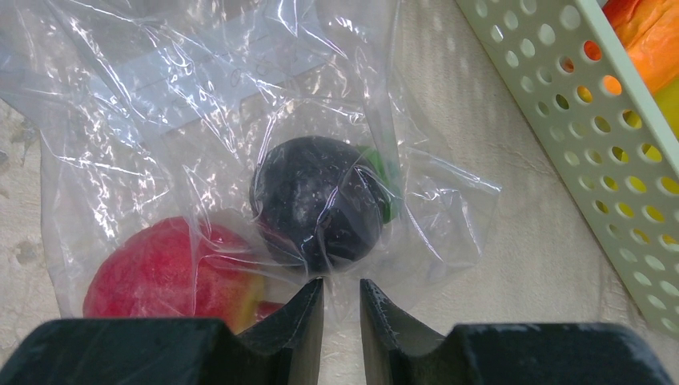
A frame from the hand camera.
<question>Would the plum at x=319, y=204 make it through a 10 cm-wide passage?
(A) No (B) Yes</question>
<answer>(B) Yes</answer>
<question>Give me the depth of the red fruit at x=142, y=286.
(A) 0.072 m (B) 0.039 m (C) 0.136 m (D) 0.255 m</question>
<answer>(C) 0.136 m</answer>
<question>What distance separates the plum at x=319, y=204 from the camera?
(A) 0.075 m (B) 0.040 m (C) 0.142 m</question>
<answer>(C) 0.142 m</answer>
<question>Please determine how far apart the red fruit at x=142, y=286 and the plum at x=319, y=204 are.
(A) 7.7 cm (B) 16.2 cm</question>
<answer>(A) 7.7 cm</answer>
